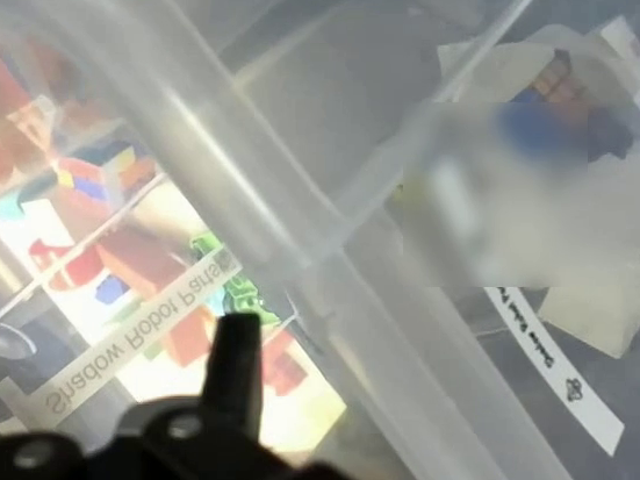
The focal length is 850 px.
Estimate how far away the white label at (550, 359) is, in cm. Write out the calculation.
Physical size ≈ 5.6 cm
Edge pixels: (495, 288), (617, 445)
Apparent size = √((617 − 495)² + (445 − 288)²) = 199 px
Depth = focal length × physical size / apparent size = 850 × 5.6 / 199 = 23.9 cm
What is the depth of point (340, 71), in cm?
19.7
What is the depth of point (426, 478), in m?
0.158
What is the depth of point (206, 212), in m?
0.144
